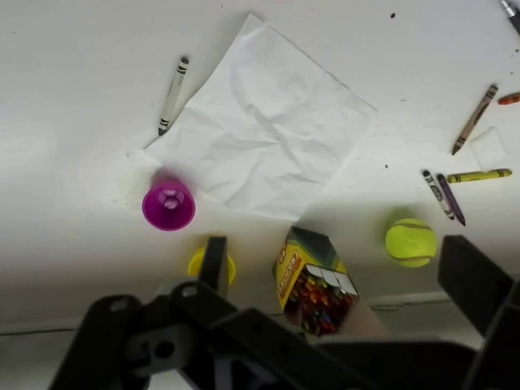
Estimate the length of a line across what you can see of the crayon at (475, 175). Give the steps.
Real span ≈ 9.0 cm
Opposite edges: (447, 179), (512, 172)
Span in pixels = √((512 − 447)² + (179 − 172)²) = 65 px
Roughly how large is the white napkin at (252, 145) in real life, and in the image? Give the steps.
Real span ≈ 19.9 cm
Opposite edges: (213, 197), (315, 64)
Span in pixels = √((315 − 213)² + (197 − 64)²) = 168 px
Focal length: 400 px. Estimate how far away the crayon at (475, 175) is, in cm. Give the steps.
Distance from the camera = focal length × real span ÷ span in pixels = 400 × 9.0 ÷ 65 = 55.4 cm
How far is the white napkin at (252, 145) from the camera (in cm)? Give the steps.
Distance from the camera = focal length × real span ÷ span in pixels = 400 × 19.9 ÷ 168 = 47.4 cm
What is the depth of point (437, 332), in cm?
58.4
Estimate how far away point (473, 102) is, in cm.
48.4
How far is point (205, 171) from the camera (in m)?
0.482
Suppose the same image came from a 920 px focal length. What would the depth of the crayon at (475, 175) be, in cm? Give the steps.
Distance from the camera = focal length × real span ÷ span in pixels = 920 × 9.0 ÷ 65 = 127.4 cm
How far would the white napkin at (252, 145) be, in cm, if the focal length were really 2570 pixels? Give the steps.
Distance from the camera = focal length × real span ÷ span in pixels = 2570 × 19.9 ÷ 168 = 304.4 cm
